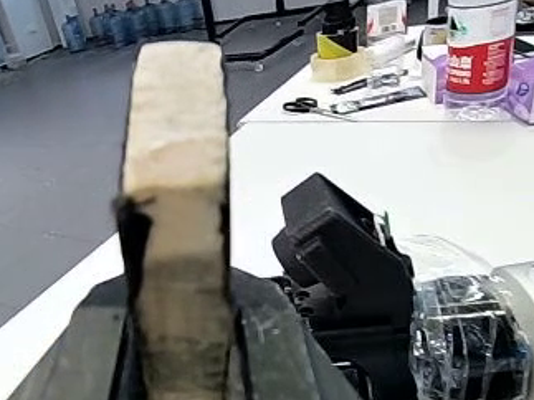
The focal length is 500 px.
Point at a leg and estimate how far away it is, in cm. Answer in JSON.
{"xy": [174, 214], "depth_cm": 6.3}
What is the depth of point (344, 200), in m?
0.220
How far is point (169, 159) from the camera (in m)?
0.064
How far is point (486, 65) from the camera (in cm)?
77.3
